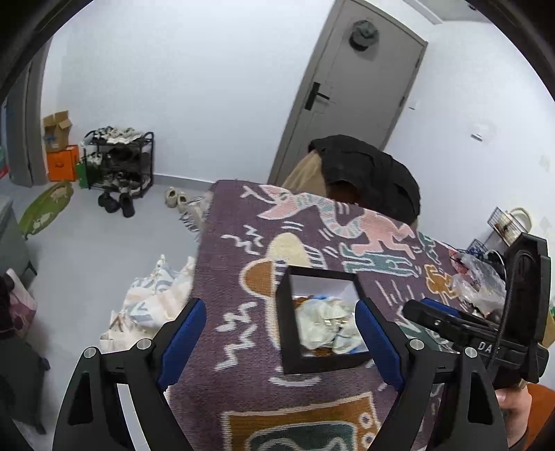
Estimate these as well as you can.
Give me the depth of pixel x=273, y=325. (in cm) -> 24.9 cm
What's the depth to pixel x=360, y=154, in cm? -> 65.7 cm
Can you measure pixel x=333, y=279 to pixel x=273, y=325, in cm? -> 9.8 cm
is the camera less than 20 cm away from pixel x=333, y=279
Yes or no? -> no
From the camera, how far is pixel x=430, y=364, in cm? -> 5.2 cm
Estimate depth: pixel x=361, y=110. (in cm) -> 138.4 cm
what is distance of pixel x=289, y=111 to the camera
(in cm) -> 137.8 cm
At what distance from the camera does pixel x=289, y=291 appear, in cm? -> 22.6 cm
